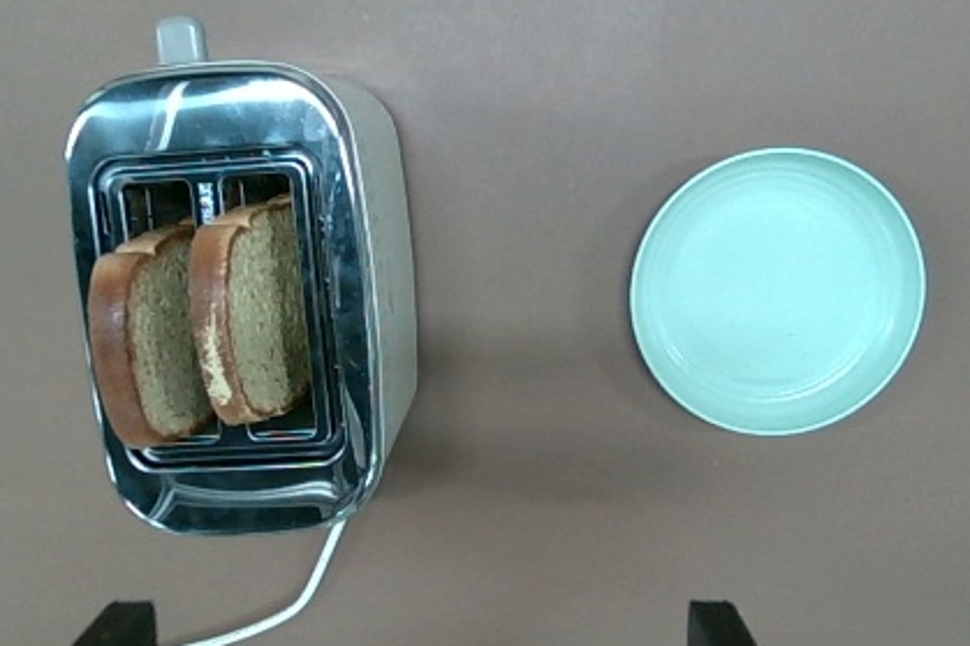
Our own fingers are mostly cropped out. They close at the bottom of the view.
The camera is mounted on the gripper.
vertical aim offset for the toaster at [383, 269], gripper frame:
up: 0.036 meters
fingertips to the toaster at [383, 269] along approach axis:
0.342 meters
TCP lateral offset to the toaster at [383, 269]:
left: 0.045 meters
